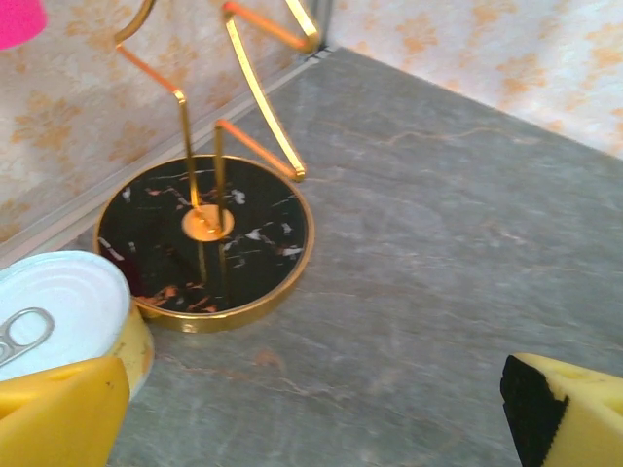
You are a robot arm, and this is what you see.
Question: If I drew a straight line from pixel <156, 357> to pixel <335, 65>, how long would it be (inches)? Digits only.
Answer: 16.6

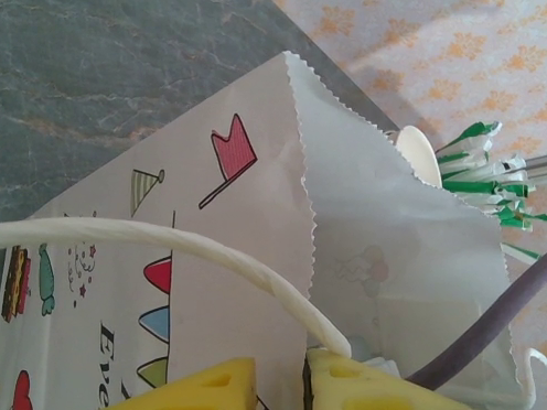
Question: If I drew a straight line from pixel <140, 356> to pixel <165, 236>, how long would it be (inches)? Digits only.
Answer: 2.3

